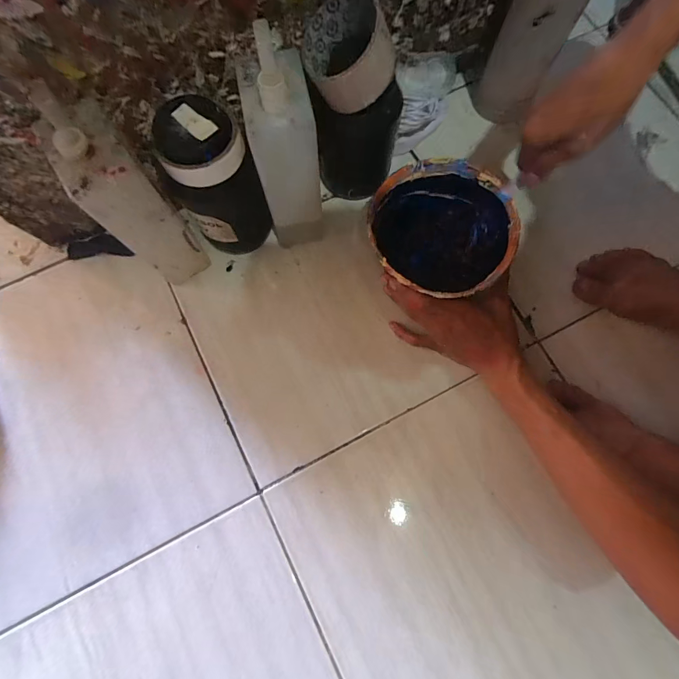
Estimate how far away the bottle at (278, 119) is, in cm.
39.0
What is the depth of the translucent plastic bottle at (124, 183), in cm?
37.5
